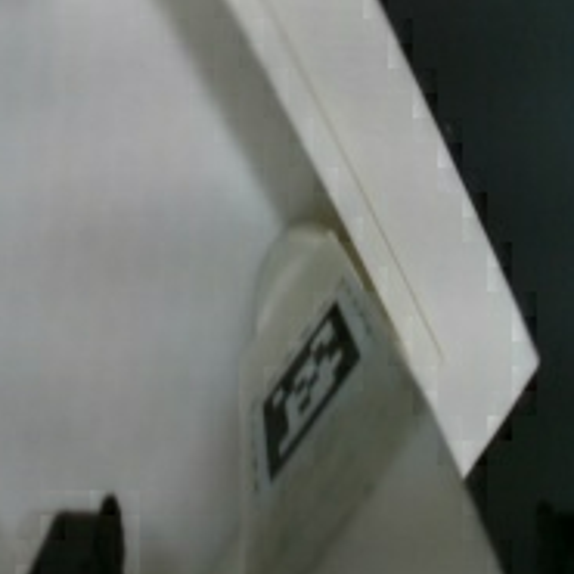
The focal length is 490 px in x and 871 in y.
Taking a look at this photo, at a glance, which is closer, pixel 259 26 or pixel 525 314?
pixel 259 26

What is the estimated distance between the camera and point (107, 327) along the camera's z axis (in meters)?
0.16

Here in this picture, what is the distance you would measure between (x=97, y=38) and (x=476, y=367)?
0.399 feet

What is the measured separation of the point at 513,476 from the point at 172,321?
125 millimetres

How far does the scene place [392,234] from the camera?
13.2 cm

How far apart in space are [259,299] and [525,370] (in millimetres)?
79

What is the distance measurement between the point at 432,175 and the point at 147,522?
11.3 cm

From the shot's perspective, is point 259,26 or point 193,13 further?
point 193,13

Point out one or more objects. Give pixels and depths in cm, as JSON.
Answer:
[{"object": "standing leg", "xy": [308, 364], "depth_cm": 9.8}, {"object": "white tabletop", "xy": [97, 255], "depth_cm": 15.3}]

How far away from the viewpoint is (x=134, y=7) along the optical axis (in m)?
0.14

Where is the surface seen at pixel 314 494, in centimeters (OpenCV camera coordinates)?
(0.4, 1.8, 7.5)

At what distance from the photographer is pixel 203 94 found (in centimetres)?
14.8

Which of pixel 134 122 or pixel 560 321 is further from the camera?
pixel 560 321

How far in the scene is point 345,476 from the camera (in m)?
0.07

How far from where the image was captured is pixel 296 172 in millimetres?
153

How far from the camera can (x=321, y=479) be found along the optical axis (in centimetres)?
7.6

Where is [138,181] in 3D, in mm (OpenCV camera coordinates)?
(-46, -18, 151)

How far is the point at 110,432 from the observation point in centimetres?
16.2
